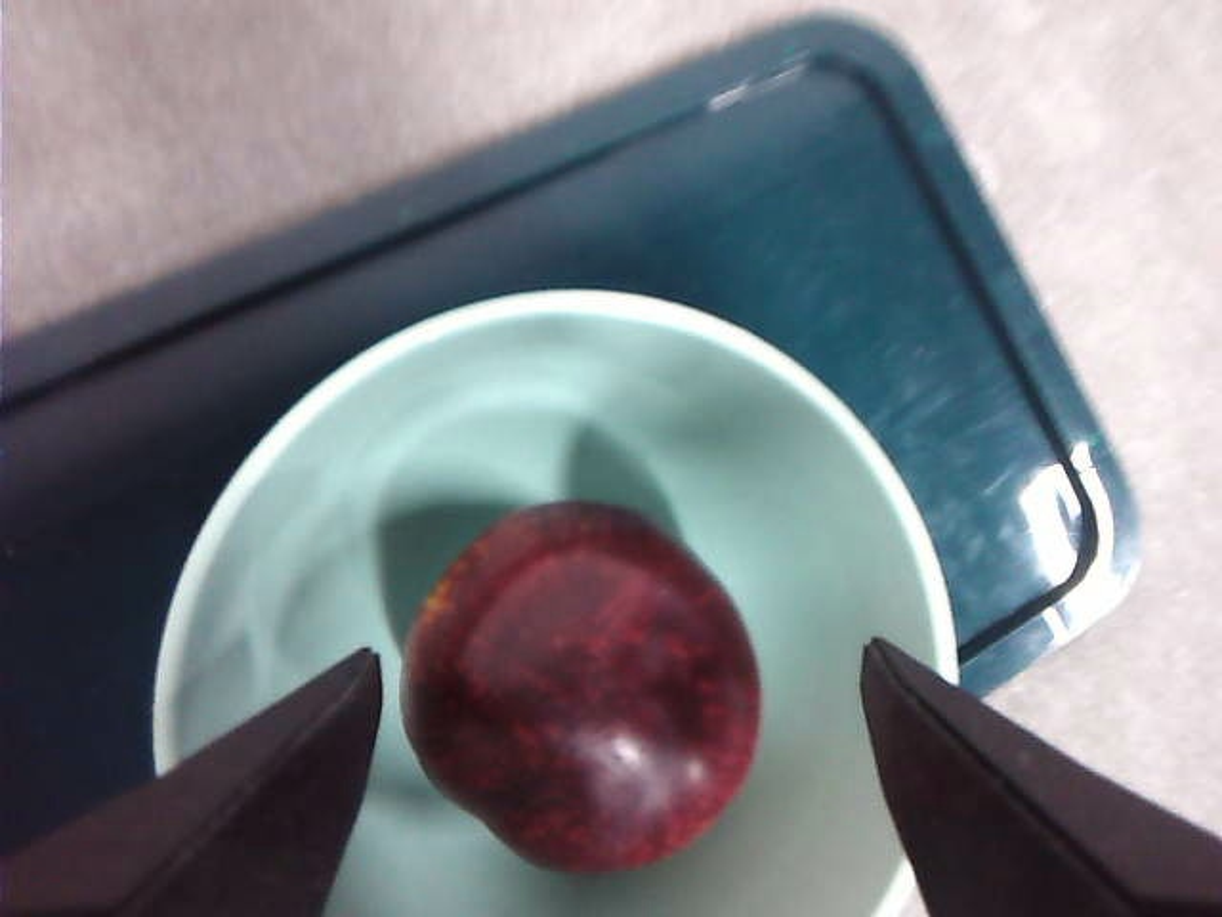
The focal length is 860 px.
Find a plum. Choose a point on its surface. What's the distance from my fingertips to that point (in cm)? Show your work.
Where the fingertips would meet: at (632, 668), depth ≈ 12.3 cm
Plum: at (583, 713), depth ≈ 12.9 cm
Forward = object depth - fingertip depth = 12.9 - 12.3 = 0.6 cm
Right of the fingertips ≈ -0.7 cm
Down from the fingertips ≈ 0.8 cm
Distance = sqrt(forward^2 + right^2 + down^2) = sqrt(0.6^2 + (-0.7)^2 + 0.8^2) = 1.2 cm
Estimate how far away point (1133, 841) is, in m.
0.074
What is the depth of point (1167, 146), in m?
0.238
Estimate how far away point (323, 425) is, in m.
0.135
